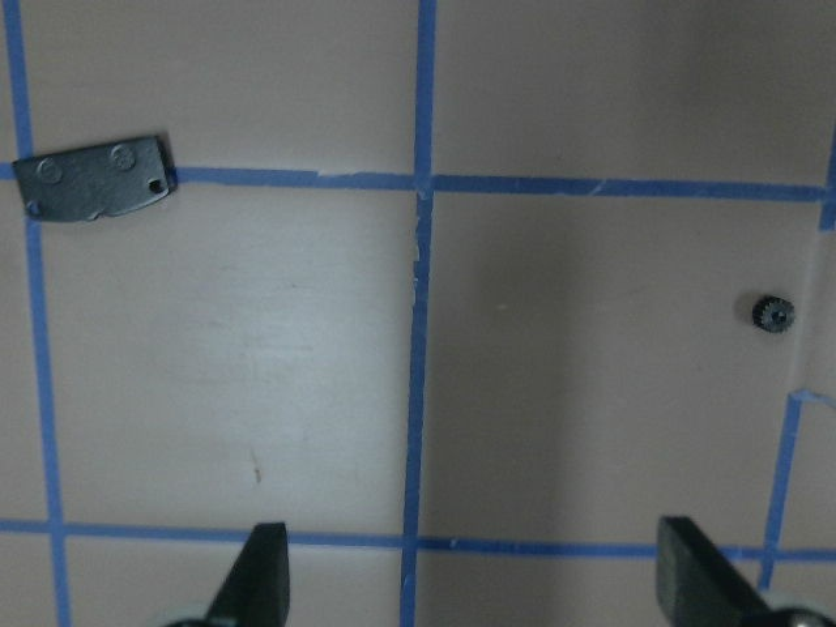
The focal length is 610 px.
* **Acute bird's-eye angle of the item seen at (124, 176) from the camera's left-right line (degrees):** 10°
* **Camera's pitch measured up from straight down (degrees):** 12°
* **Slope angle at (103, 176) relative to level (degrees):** 1°
